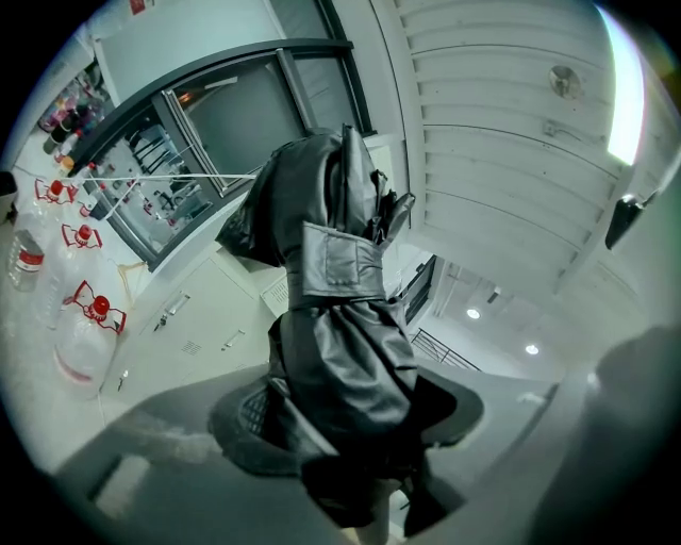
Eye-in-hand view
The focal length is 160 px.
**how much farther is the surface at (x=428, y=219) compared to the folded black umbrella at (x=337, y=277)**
1708 mm

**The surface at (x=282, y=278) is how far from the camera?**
630 mm

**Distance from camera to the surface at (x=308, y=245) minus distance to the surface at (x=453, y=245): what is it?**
-1544 mm

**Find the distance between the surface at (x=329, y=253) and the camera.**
77 mm

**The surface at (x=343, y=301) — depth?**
78 mm

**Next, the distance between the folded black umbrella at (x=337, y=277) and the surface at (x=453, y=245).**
2027 mm

